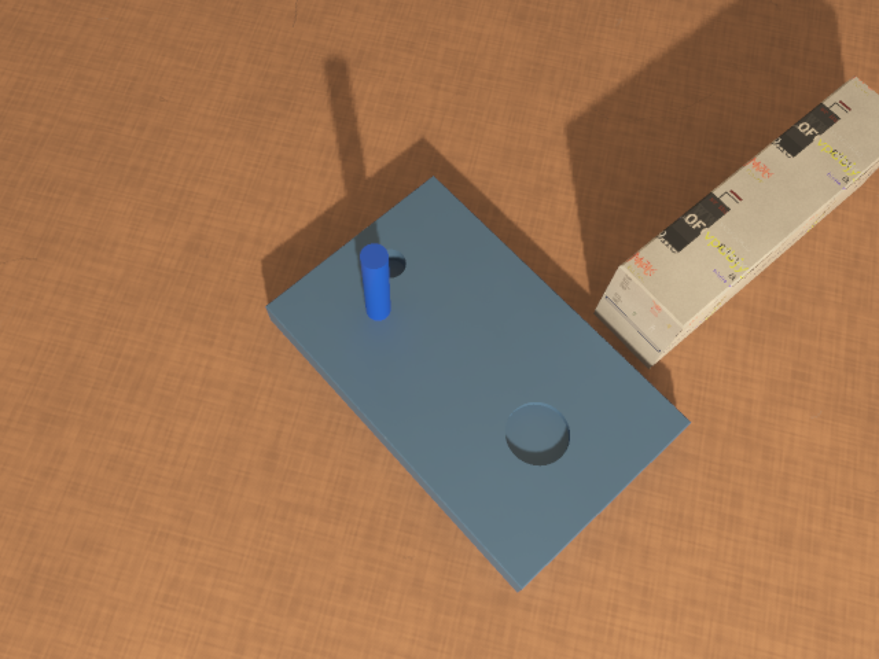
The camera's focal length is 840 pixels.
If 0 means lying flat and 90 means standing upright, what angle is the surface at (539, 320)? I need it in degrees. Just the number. 0
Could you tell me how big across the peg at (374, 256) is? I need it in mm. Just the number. 10
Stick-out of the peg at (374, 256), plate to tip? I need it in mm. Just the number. 46
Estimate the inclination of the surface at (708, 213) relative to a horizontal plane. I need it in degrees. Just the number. 0
